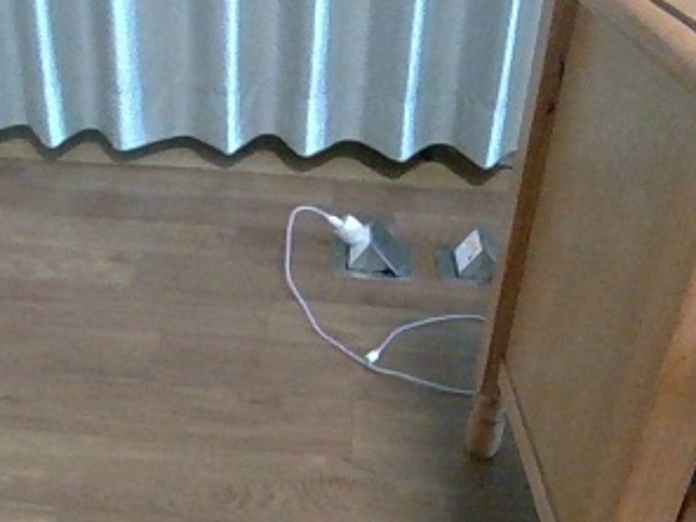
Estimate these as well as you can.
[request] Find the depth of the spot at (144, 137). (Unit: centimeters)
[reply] 177
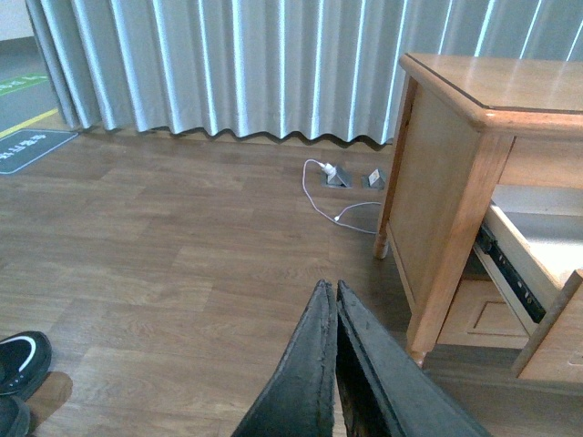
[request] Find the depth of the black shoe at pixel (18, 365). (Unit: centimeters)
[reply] 62
